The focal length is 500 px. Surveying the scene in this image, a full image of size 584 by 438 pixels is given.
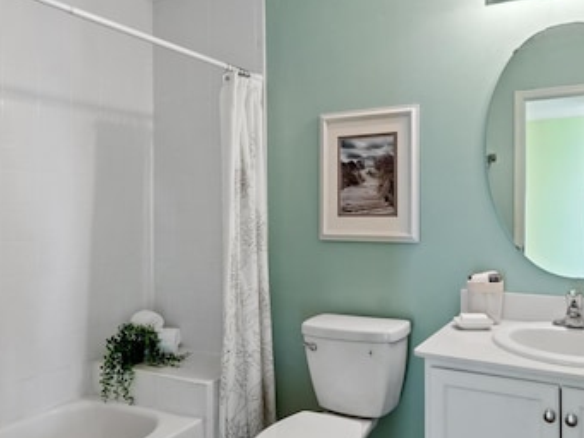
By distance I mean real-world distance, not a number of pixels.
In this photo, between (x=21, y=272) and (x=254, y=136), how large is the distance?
119cm

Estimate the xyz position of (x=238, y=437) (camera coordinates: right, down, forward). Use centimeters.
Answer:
(-22, 97, 229)

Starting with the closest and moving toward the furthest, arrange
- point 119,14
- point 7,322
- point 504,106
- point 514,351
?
point 514,351
point 504,106
point 7,322
point 119,14

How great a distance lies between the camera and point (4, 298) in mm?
2306

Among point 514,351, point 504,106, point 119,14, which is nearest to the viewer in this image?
point 514,351

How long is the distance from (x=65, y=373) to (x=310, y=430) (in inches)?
52.4

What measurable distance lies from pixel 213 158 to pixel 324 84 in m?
0.74

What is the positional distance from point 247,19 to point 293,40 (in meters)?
0.31

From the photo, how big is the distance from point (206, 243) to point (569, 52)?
1932 millimetres

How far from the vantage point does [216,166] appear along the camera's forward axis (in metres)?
2.71

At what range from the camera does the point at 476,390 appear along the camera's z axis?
1456 mm

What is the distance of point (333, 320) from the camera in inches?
84.9

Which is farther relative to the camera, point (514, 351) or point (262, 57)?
point (262, 57)

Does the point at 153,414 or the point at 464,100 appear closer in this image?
the point at 464,100

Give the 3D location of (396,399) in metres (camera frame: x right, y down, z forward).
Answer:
(0.45, 0.76, 2.08)

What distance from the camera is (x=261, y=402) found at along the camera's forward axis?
2365 mm

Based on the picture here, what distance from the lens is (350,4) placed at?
2.27 metres

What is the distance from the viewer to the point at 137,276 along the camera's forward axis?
2864mm

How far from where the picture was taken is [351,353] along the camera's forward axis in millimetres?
2027

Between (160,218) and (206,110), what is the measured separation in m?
0.66

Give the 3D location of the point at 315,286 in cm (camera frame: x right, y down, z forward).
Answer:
(13, 32, 239)

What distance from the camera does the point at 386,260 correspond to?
2.19m

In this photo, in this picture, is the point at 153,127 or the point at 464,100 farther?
the point at 153,127
